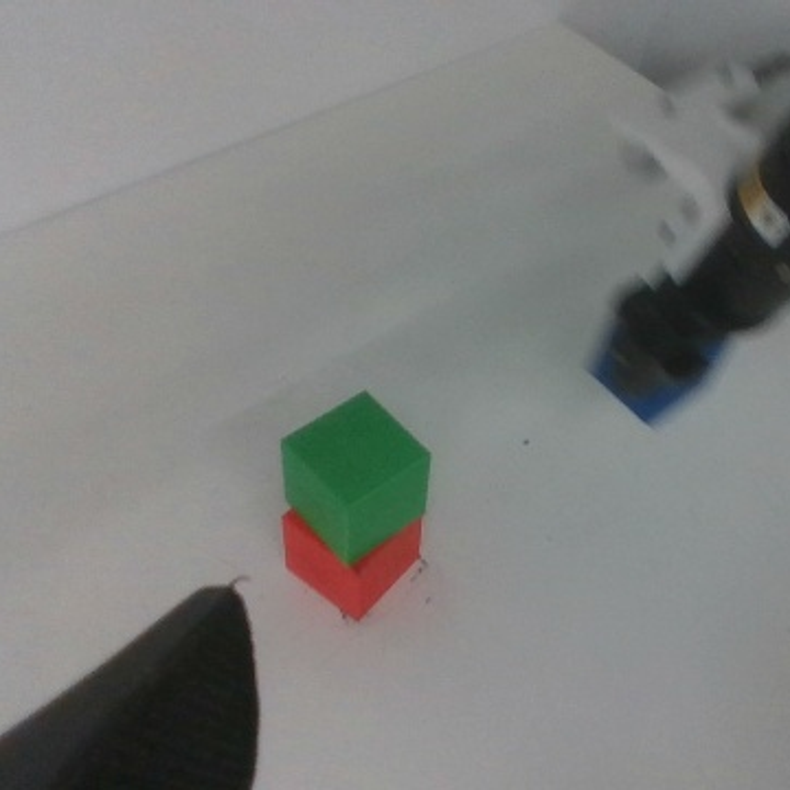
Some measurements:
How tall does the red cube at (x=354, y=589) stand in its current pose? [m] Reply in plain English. Its top is 0.062 m up.
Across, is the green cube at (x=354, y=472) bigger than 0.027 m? Yes.
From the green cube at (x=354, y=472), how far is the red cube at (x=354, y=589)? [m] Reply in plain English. roughly 0.077 m
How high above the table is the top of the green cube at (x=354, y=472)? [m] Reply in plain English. It reaches 0.117 m.
